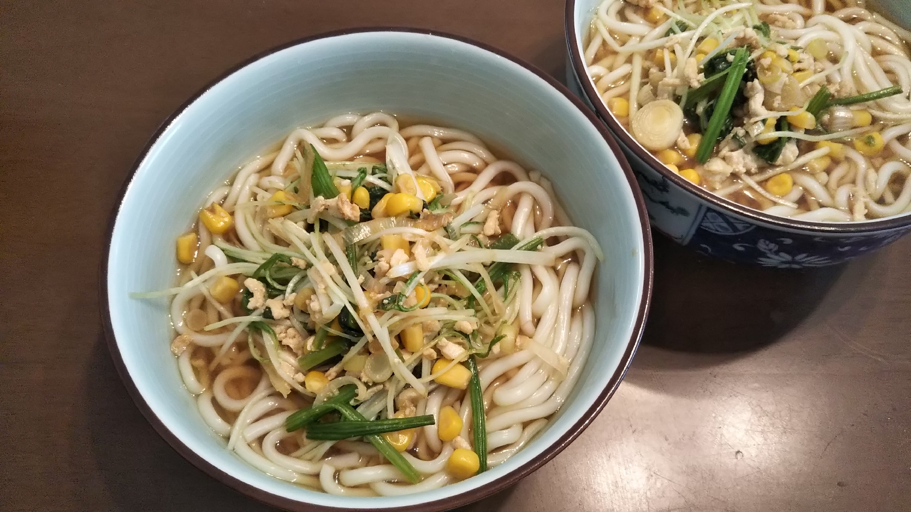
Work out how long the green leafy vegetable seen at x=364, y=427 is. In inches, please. around 1.6 in
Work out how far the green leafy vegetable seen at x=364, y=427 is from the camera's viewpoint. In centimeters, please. around 20.8 cm
